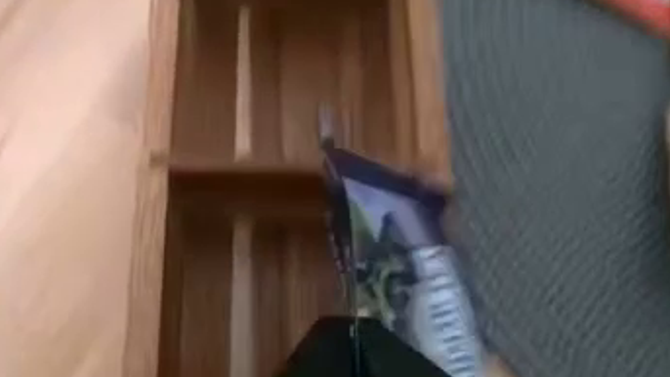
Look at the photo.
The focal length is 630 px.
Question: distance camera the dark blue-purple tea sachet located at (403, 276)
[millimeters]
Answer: The dark blue-purple tea sachet located at (403, 276) lies at roughly 129 millimeters from the camera.

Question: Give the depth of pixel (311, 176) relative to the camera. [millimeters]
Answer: The camera sees pixel (311, 176) at a depth of 161 millimeters.

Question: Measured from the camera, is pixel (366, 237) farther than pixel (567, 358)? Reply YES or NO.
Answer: NO

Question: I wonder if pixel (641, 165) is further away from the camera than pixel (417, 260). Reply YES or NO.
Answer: YES

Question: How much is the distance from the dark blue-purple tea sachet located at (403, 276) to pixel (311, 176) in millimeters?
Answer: The real-world distance between the dark blue-purple tea sachet located at (403, 276) and pixel (311, 176) is approximately 43 millimeters.

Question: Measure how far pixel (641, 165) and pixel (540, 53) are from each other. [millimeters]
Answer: Measured point to point, pixel (641, 165) and pixel (540, 53) are 53 millimeters apart.

